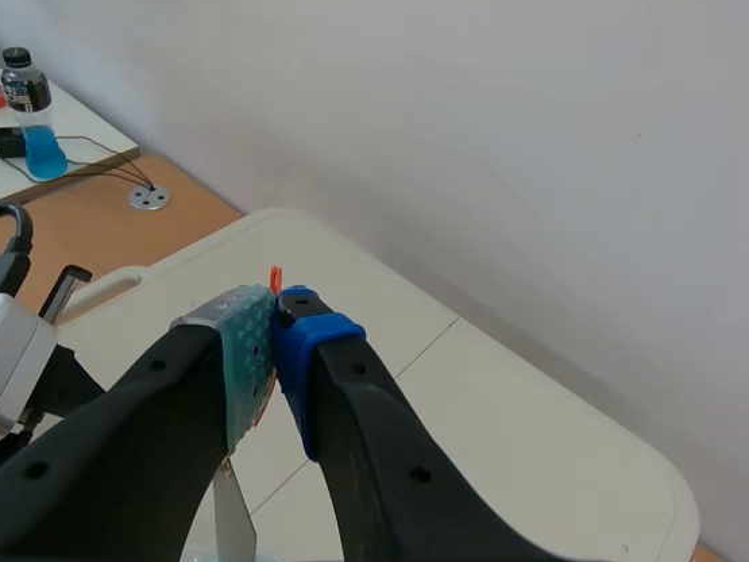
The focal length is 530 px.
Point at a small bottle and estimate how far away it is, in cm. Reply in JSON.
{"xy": [27, 89], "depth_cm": 85.5}
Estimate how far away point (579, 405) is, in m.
0.512
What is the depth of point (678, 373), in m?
0.583
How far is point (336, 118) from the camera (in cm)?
72.8
